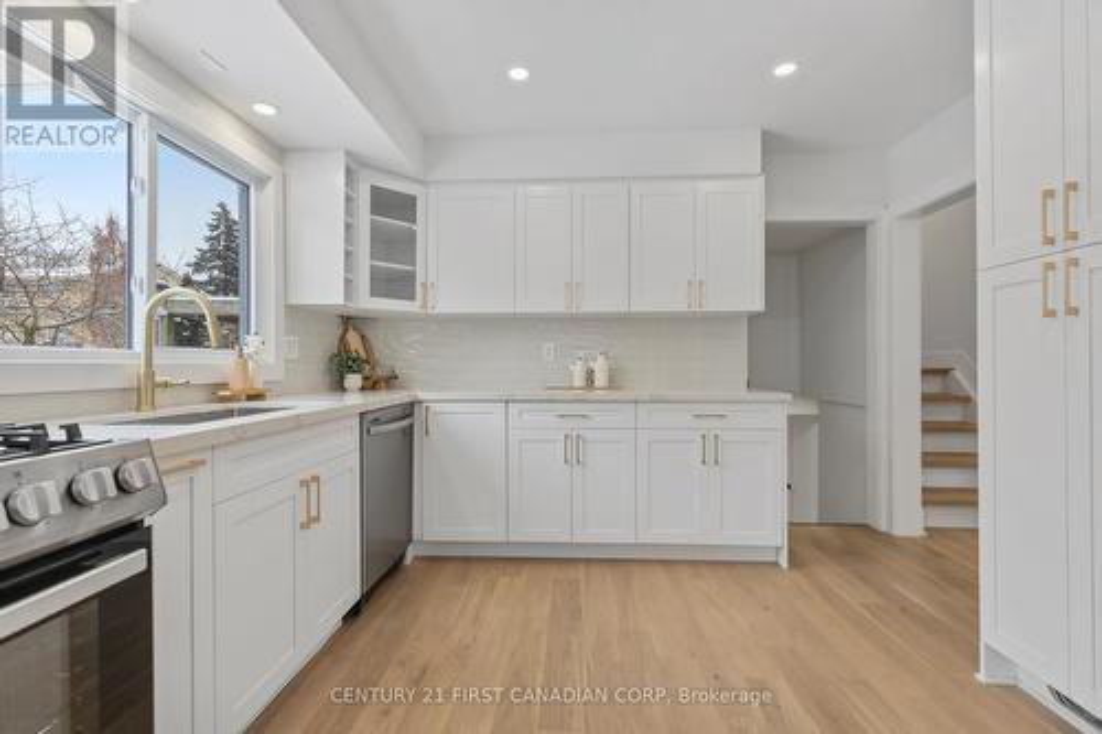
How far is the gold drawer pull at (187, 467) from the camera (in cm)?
125.2
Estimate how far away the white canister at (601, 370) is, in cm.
342.6
